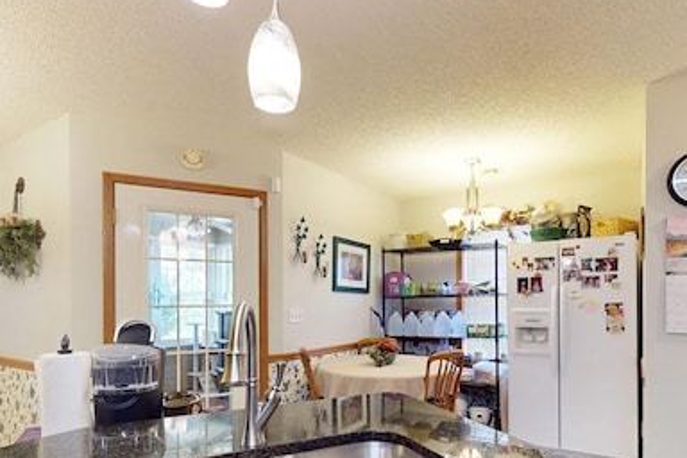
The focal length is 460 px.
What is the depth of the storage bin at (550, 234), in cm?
348.6
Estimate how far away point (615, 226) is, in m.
3.28
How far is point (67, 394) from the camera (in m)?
1.63
